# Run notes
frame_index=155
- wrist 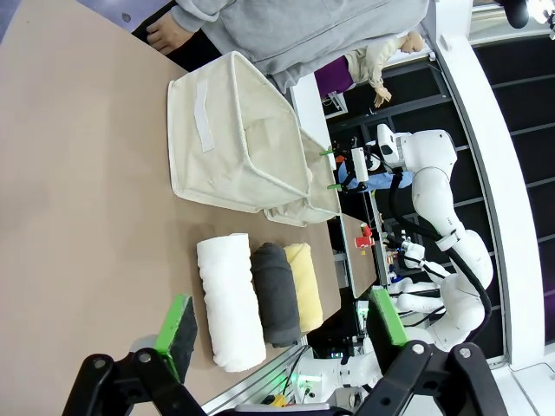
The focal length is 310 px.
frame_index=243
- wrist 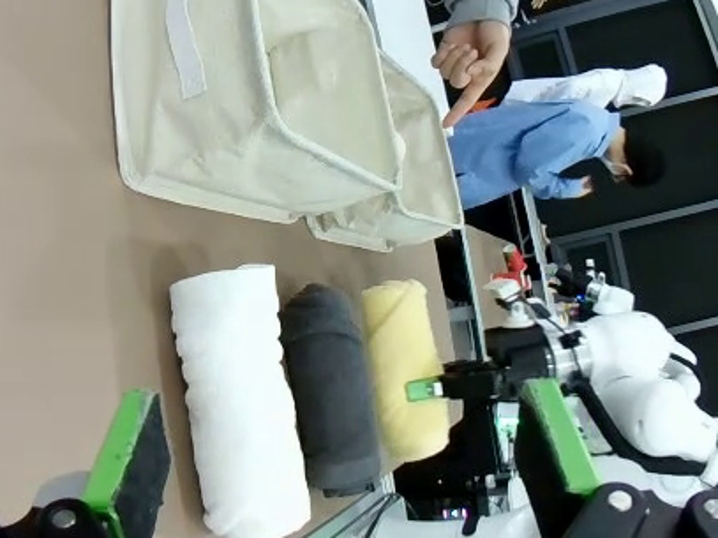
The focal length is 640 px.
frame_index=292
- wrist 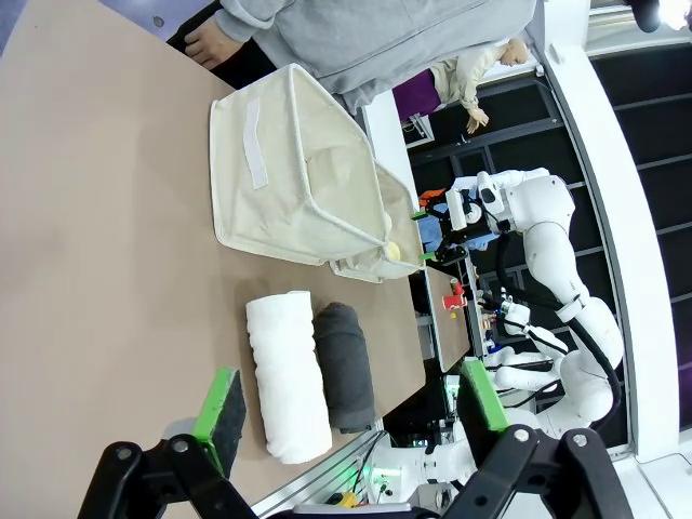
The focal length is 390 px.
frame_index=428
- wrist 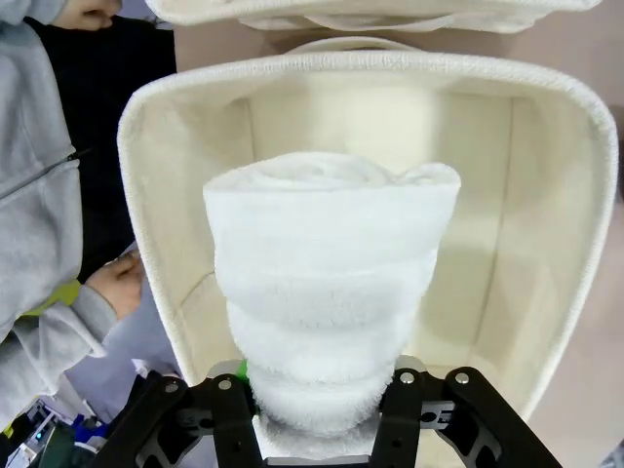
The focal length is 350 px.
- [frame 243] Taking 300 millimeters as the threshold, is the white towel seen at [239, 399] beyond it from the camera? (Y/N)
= Y
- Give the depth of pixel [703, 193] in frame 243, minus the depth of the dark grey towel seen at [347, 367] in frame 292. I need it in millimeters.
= 3475
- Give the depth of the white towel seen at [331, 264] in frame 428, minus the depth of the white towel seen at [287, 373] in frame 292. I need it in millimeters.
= -352
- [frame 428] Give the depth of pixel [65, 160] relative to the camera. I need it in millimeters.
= 315
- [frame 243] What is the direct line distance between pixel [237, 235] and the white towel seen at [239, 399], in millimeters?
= 196
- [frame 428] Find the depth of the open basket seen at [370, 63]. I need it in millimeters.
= 107
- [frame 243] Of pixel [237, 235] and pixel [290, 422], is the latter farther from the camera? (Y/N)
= N
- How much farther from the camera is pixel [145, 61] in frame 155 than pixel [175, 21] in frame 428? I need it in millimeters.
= 318
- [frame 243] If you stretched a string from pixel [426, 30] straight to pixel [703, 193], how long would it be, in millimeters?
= 3266
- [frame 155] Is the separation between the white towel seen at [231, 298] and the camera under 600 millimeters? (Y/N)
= Y
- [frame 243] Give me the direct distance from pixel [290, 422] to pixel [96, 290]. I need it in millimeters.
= 179
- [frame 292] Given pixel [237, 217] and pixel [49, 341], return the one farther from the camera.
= pixel [237, 217]
